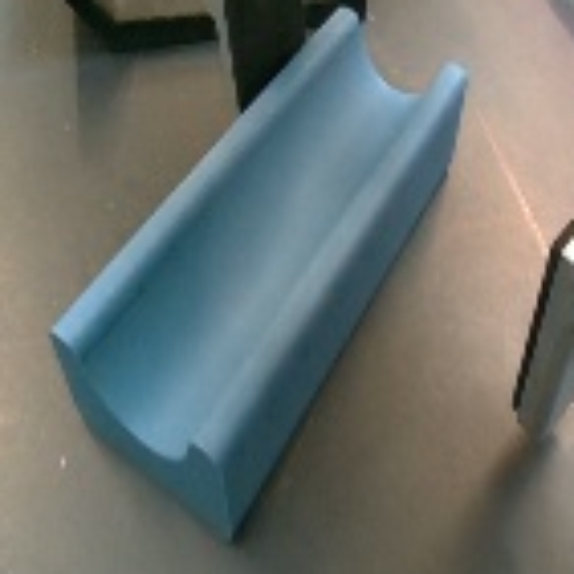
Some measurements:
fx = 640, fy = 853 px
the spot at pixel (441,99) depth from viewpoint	15 centimetres
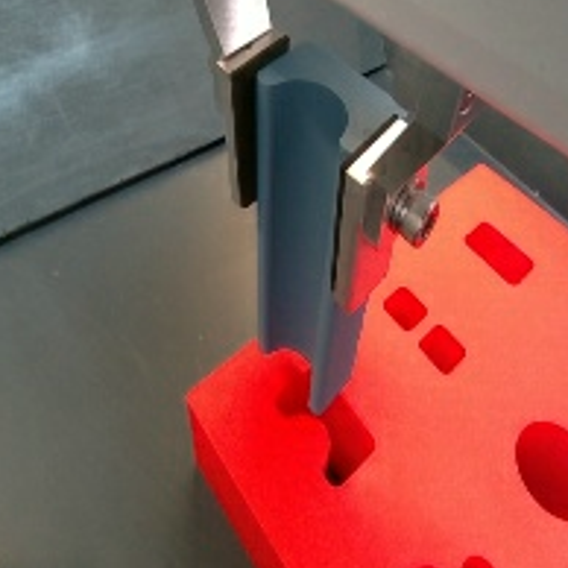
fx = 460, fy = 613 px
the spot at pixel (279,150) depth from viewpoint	14 centimetres
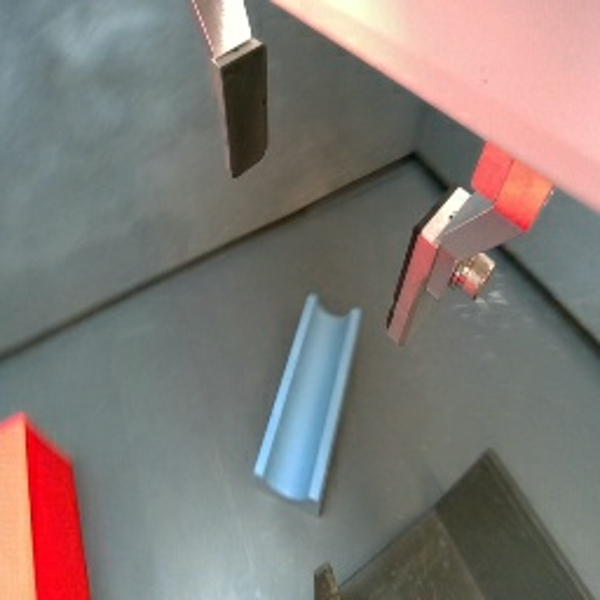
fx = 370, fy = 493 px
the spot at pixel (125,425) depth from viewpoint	24 centimetres
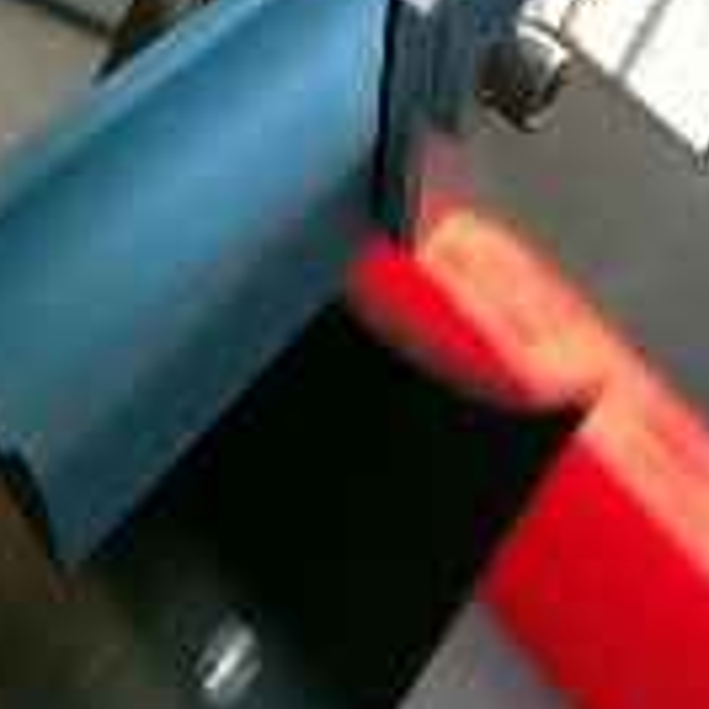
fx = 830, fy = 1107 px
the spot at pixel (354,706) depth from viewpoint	16 centimetres
